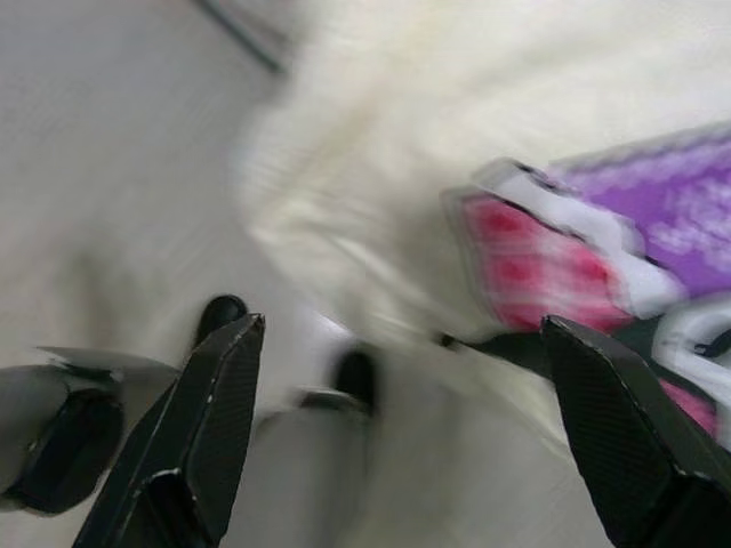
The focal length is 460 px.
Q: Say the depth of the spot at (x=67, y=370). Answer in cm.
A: roughly 31.5 centimetres
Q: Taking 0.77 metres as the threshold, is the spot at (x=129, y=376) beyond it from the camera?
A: nope
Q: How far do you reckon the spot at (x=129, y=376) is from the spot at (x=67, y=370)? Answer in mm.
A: roughly 42 millimetres
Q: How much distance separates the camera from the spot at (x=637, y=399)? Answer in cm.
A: roughly 7.5 centimetres
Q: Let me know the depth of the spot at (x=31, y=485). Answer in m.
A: roughly 0.272 metres
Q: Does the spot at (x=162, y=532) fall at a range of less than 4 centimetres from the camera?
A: nope
